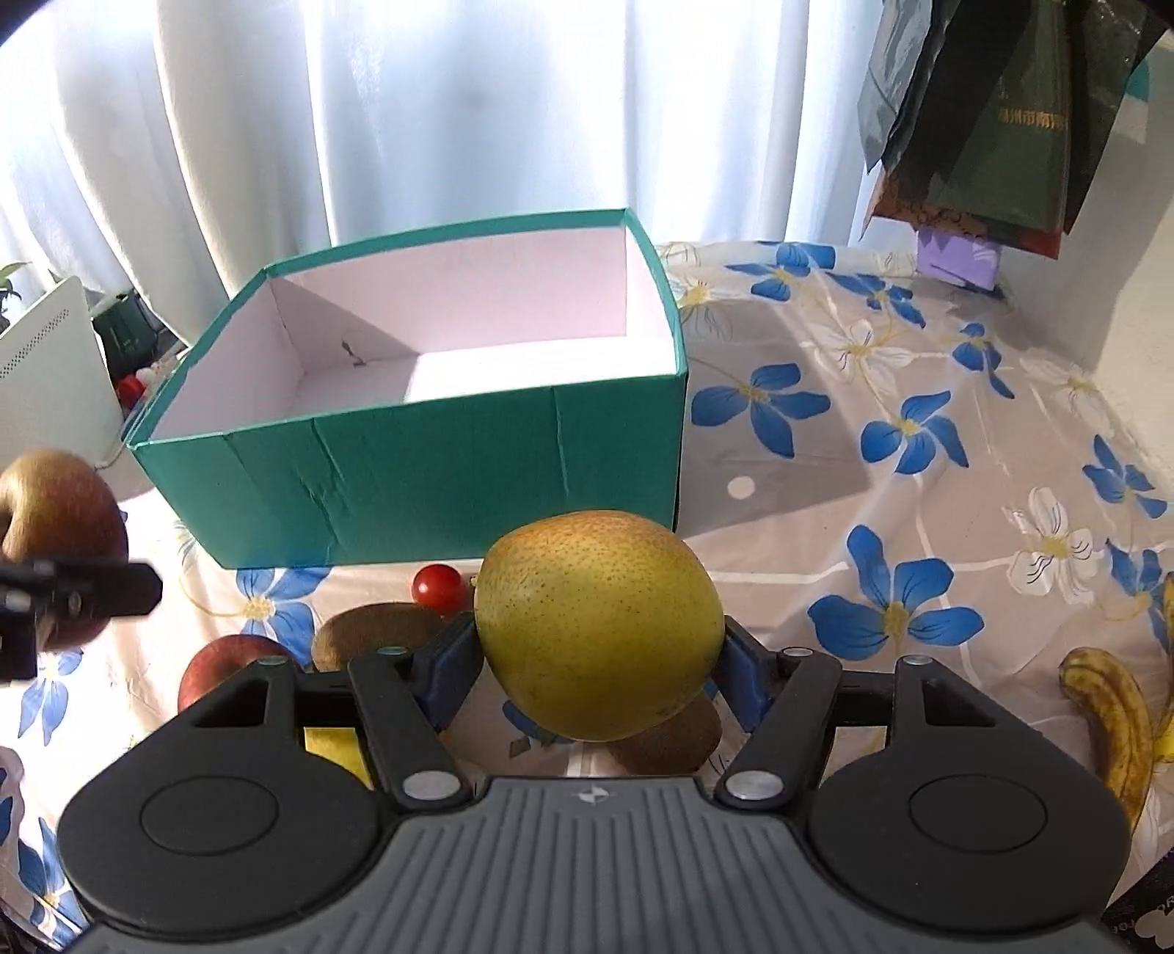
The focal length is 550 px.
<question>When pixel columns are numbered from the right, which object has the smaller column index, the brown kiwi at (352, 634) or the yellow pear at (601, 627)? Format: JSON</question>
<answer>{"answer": "the yellow pear"}</answer>
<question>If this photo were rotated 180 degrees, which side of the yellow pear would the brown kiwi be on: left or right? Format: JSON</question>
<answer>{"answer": "right"}</answer>
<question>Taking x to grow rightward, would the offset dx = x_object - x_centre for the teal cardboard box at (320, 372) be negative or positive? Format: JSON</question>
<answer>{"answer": "negative"}</answer>
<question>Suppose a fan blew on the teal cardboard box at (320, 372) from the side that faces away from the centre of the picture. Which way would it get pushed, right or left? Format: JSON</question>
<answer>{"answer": "right"}</answer>
